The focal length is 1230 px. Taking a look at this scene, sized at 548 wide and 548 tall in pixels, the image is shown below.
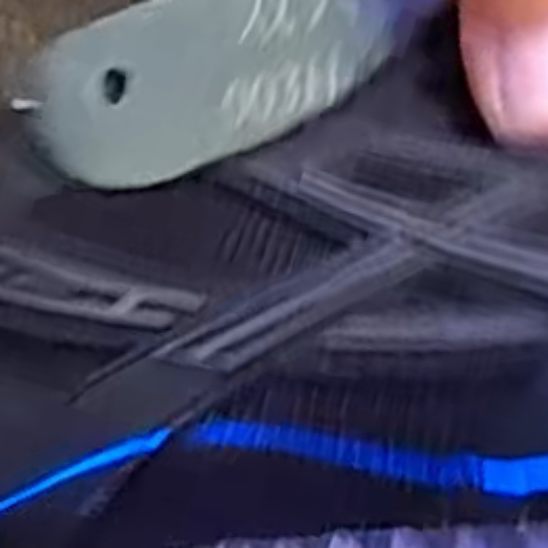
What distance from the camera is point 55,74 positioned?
23.2 centimetres

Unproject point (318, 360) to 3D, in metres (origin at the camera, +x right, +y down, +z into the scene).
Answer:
(0.006, 0.012, 0.164)

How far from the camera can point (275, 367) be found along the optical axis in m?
0.167

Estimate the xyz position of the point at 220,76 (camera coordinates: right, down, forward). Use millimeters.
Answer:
(-9, -35, 218)

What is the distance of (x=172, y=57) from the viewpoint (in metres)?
0.224

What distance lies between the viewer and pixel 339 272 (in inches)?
6.70

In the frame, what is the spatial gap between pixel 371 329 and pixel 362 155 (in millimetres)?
32

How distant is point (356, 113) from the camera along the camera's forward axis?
191 millimetres

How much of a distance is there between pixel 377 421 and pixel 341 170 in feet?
0.138

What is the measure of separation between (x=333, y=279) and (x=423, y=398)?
0.023 m

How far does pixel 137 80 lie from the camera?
22.5 cm

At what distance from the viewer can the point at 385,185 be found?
0.177 m

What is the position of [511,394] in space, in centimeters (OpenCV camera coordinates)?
(2.9, 1.5, 15.0)

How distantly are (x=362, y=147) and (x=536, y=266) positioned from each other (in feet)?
0.128

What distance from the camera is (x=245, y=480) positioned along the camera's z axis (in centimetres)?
16.6

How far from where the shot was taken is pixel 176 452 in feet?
0.552
